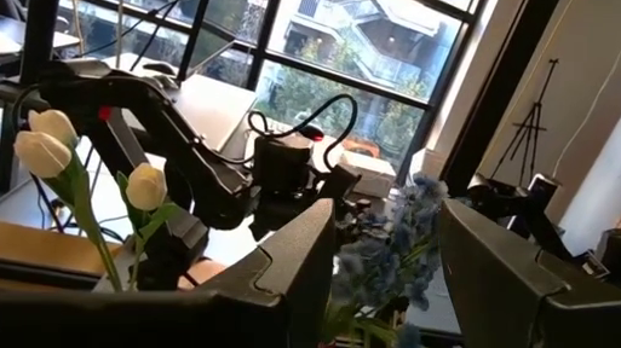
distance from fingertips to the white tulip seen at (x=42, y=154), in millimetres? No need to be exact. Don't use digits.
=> three hundred seventy-two millimetres
